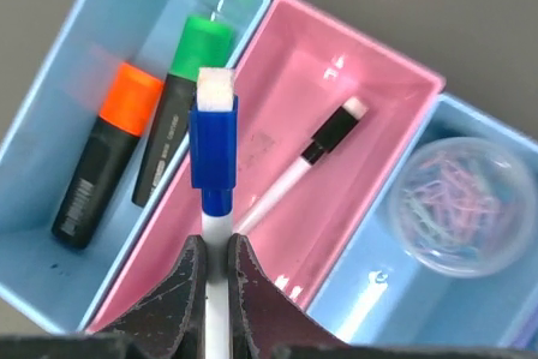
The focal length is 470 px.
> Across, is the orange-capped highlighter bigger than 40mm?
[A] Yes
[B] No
B
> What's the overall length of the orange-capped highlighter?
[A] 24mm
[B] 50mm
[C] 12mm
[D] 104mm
D
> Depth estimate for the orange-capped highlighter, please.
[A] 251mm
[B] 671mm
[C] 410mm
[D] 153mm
A
